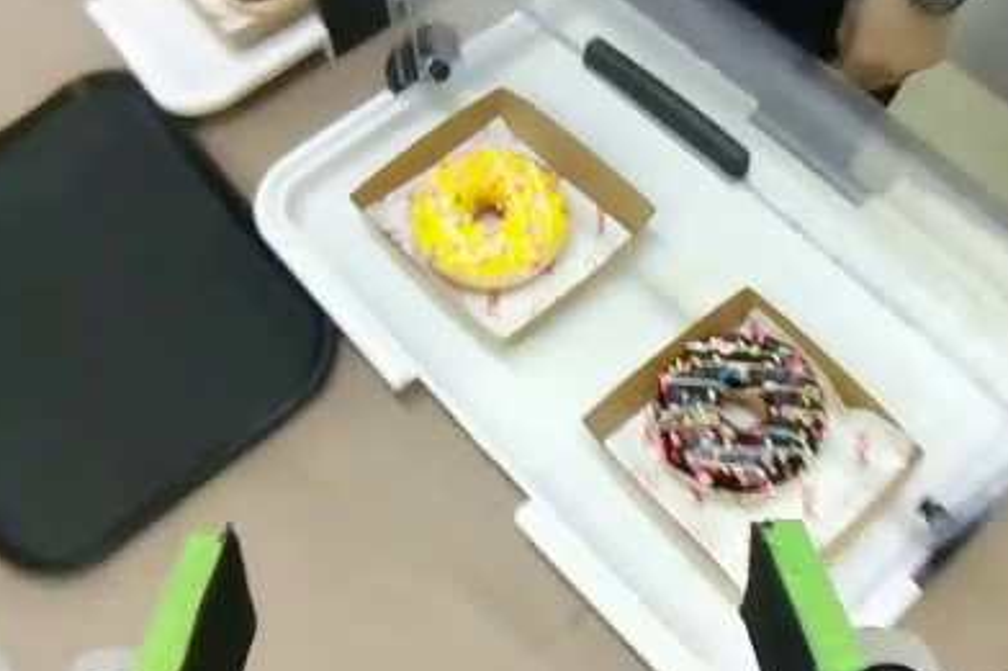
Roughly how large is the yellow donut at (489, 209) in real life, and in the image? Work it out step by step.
True size: about 9.2 cm
Edge pixels: (412, 219), (567, 219)
Size in the image = 567 - 412 = 155 px
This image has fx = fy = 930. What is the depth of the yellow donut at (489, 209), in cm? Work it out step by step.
Distance = focal length * true size / size in the image = 930 * 9.2 / 155 = 55.2 cm
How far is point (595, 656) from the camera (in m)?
0.449
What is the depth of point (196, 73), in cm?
65.0
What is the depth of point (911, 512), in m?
0.475
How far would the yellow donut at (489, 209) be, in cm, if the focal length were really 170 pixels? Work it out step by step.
Distance = focal length * true size / size in the image = 170 * 9.2 / 155 = 10.1 cm
